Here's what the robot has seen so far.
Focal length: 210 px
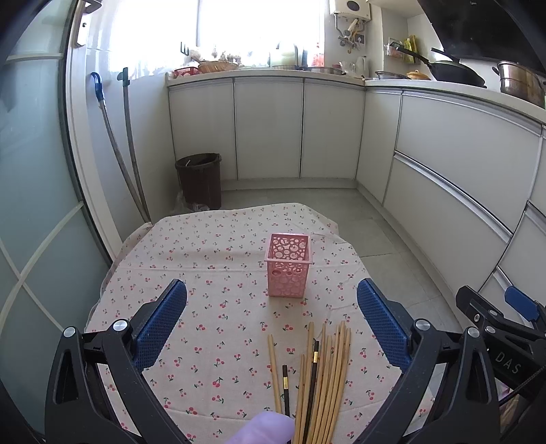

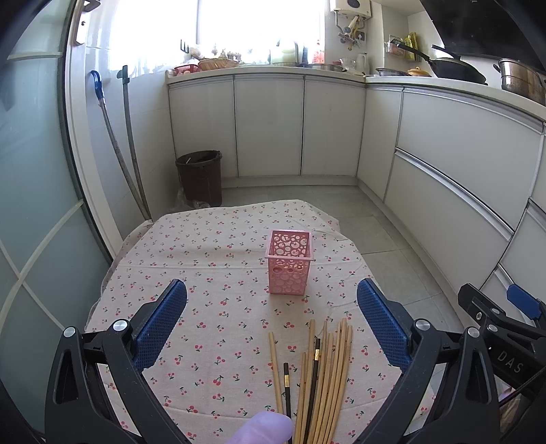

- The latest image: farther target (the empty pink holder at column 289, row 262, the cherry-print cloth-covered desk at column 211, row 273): The cherry-print cloth-covered desk.
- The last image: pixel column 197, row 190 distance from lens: 1.038 m.
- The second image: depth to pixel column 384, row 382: 0.218 m.
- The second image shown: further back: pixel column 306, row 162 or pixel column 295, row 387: Pixel column 306, row 162.
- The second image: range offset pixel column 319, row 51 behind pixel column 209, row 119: 0.196 m.
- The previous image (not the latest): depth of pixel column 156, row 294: 0.372 m.
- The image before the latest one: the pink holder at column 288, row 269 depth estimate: 0.337 m.
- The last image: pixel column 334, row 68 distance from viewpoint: 1.082 m.
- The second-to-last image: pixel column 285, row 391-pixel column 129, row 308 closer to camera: Pixel column 285, row 391.
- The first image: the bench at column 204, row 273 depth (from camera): 0.433 m.
